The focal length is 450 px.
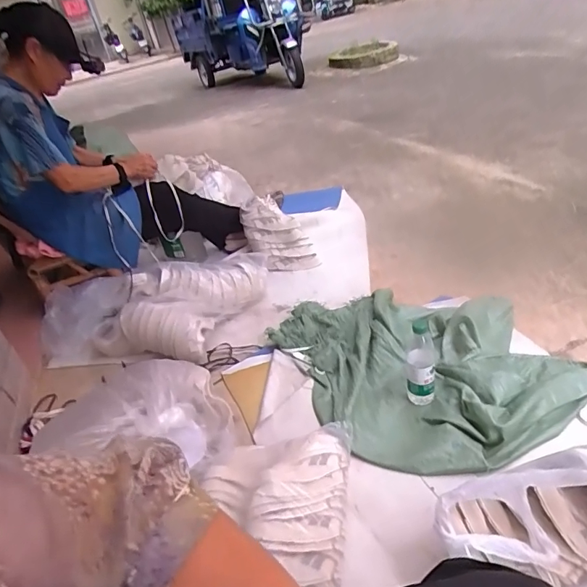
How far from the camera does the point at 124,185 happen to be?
1.547 meters

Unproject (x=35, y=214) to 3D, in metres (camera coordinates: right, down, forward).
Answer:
(-0.844, -0.257, 1.486)

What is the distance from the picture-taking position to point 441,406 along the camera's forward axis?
1032 mm

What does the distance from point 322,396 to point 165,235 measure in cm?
89.5

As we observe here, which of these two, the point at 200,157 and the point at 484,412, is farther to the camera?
the point at 200,157

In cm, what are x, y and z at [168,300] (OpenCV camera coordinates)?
(-37.3, 2.1, 135.5)

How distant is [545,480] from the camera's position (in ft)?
1.978

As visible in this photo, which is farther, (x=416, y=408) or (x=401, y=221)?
(x=401, y=221)

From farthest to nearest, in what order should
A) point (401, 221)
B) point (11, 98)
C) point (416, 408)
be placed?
point (401, 221), point (11, 98), point (416, 408)

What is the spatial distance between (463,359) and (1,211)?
1.524 m

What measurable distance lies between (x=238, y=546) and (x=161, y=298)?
46.05 inches

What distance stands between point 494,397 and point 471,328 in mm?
214

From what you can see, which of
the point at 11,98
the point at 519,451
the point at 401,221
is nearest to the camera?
the point at 519,451

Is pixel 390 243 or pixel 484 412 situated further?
pixel 390 243

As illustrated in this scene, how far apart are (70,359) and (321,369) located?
80.3cm

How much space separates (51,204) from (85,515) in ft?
4.747

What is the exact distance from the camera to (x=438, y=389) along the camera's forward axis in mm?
1082

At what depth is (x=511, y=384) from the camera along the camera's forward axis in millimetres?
1020

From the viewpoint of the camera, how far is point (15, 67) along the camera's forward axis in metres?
1.510

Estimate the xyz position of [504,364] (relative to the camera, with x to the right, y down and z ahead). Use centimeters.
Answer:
(50.5, 16.9, 108.8)

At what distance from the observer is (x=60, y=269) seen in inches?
61.60

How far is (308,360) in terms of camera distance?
4.045ft

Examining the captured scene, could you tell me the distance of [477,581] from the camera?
1.352ft
